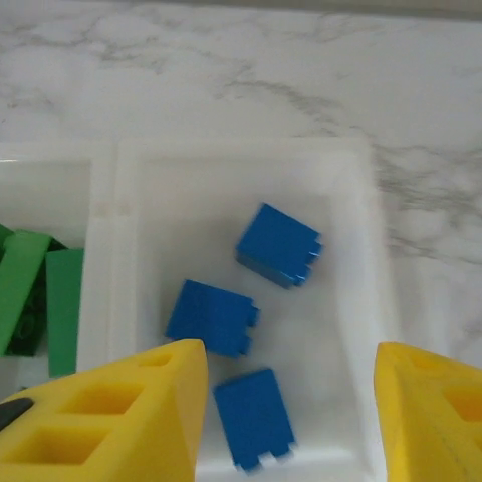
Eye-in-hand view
The blue lego located at [256, 426], left or right of the fingertips, and how much? Reply in plain English.
=> The side offset from the fingertips to the blue lego located at [256, 426] works out to 1.7 cm to the left.
Give the along-axis distance from the fingertip plane to the green brick located at [64, 265]. Reply in plain English.
=> The along-axis distance from the fingertips to the green brick located at [64, 265] works out to 10.1 cm.
Measure how far the whole blue brick located at [276, 246] is from the gripper's fingertips. Reply in plain English.
=> Distance from the claw tips to the whole blue brick located at [276, 246] is estimated at 12.7 cm.
If the end effector travels 3.6 cm straight along where it's pointed, does it stop short of the blue lego located at [256, 426]?
=> Yes.
Q: lateral offset of the green brick located at [64, 265] from the end effector's fingertips. Reply in plain English.
=> The left-right offset of the green brick located at [64, 265] with respect to the end effector is 12.0 cm to the left.
